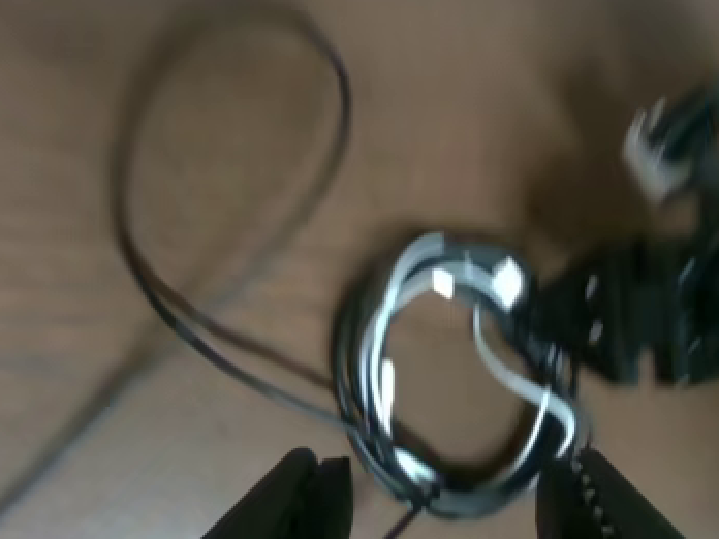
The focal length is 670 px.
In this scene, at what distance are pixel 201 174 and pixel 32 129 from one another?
0.073 meters

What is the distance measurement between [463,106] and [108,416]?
24.5cm

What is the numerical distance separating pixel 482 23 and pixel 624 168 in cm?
13.2

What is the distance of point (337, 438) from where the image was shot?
34.0 centimetres

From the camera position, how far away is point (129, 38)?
331mm

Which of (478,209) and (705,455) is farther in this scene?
(705,455)

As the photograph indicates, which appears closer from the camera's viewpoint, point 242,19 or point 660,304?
point 660,304

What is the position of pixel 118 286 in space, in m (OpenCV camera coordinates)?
(-0.106, 0.007, 0.317)

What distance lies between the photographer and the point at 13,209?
0.307 m

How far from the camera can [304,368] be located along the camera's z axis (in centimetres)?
33.9

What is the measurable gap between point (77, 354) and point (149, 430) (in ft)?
0.150

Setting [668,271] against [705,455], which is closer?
[668,271]

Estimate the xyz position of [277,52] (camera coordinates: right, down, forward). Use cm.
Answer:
(-4.1, -11.3, 35.4)

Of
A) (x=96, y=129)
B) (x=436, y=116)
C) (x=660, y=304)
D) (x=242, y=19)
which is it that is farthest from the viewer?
(x=436, y=116)

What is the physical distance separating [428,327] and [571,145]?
15.3 cm

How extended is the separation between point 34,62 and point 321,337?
0.593ft

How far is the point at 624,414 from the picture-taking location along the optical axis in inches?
15.63

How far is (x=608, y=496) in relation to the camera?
74 millimetres

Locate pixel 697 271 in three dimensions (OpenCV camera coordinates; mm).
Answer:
(147, 1, 276)

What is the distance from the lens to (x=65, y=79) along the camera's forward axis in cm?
32.0

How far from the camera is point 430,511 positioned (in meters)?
0.348

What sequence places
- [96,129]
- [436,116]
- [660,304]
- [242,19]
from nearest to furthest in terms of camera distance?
[660,304] < [96,129] < [242,19] < [436,116]

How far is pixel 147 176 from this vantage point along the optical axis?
32.6 centimetres
